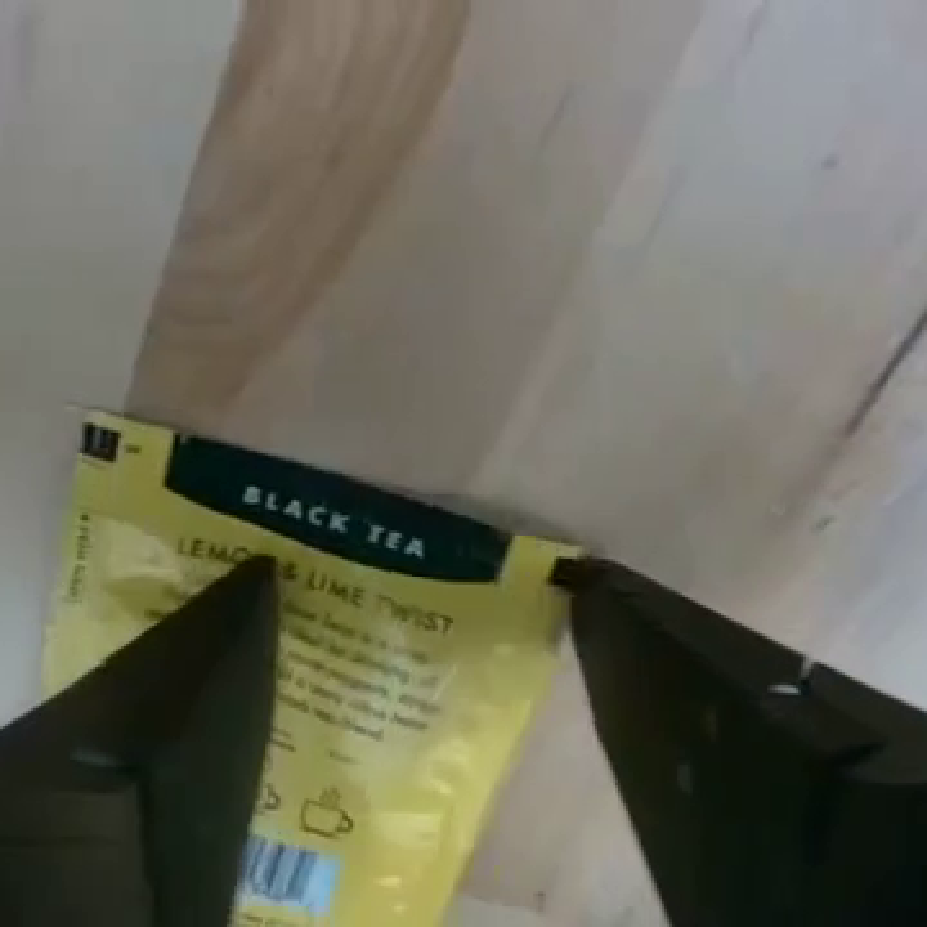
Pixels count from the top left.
Operator: Estimate the left/right move needed to align the gripper with the yellow packet seen at (418, 601). (Unit: metres) Reply in plain English.
Robot: It's 0.004 m left.
